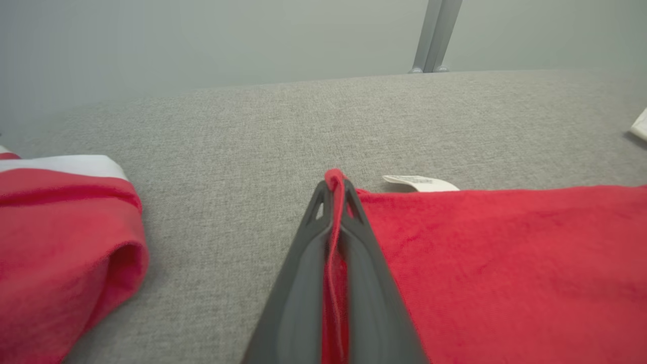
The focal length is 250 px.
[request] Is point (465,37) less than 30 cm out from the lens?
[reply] No.
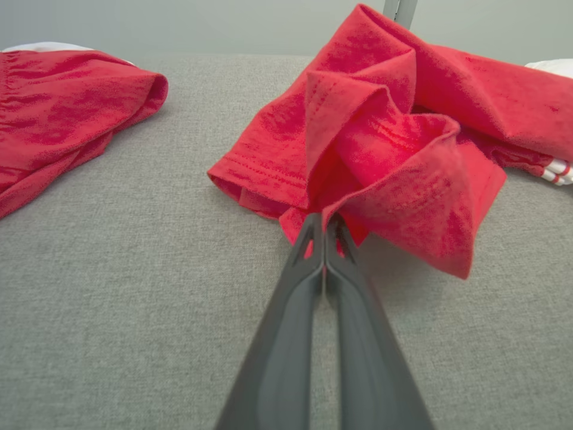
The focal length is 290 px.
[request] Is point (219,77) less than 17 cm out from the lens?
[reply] No.
